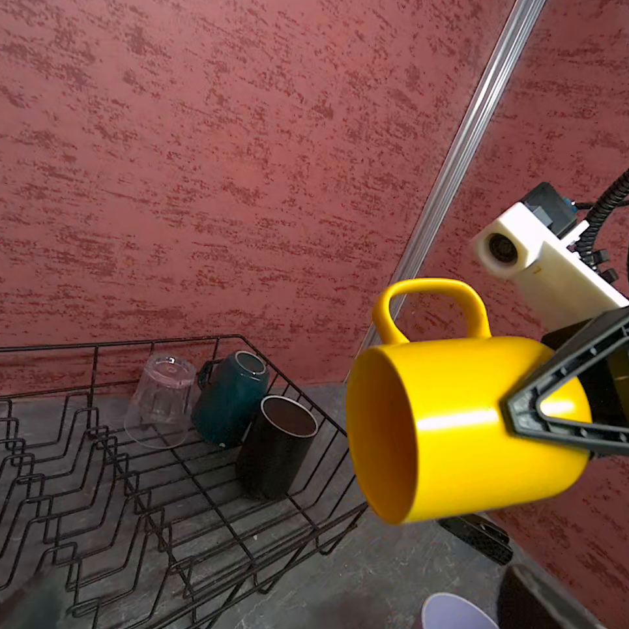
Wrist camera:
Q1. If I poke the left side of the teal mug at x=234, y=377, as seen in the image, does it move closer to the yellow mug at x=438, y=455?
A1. yes

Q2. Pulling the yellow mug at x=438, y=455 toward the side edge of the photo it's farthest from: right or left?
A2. left

